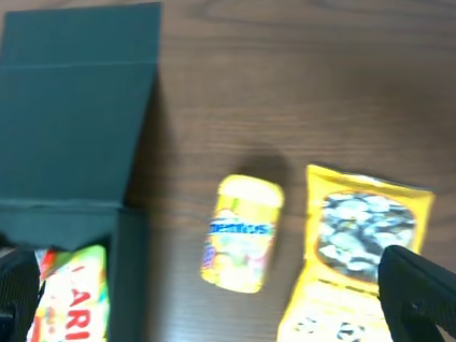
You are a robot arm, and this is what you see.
### how far the box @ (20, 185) from gripper fingers
I need it in mm.
Approximately 257 mm.

